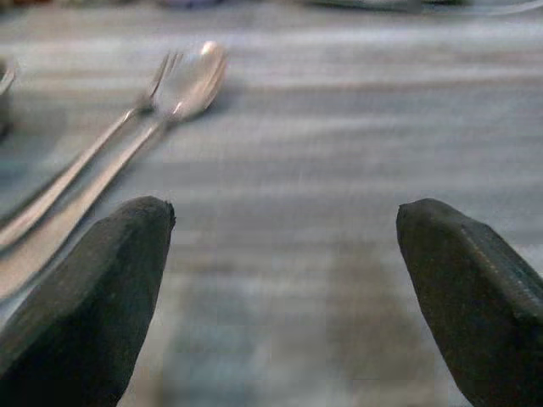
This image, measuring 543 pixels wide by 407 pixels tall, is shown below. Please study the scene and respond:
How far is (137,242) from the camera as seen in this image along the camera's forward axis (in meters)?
0.074

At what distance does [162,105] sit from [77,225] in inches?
3.65

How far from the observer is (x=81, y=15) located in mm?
354

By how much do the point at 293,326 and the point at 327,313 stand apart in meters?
0.011

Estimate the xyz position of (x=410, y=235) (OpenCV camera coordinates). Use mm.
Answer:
(37, 10, 92)

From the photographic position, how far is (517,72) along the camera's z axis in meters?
0.219

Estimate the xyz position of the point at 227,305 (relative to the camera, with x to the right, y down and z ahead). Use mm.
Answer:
(-14, 32, 103)

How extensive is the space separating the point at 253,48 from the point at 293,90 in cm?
8.1

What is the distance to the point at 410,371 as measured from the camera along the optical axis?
8.5 cm

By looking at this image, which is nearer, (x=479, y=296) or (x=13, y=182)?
(x=479, y=296)

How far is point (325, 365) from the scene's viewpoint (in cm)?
8.9

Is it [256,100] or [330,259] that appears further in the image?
[256,100]

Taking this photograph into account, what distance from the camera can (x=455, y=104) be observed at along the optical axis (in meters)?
0.190

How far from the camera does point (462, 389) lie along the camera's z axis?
7.0cm

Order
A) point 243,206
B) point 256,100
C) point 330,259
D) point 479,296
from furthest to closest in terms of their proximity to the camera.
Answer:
1. point 256,100
2. point 243,206
3. point 330,259
4. point 479,296

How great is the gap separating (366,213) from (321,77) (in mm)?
125

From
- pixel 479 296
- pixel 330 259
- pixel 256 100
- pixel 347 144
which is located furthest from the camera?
pixel 256 100

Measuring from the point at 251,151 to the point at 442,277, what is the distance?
4.15 inches

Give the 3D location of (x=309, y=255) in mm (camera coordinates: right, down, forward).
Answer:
(12, 19, 115)

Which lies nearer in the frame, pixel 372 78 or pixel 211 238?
pixel 211 238

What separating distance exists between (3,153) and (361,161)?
17.1cm

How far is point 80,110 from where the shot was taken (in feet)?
0.645

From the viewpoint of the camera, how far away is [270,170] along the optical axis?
150 mm
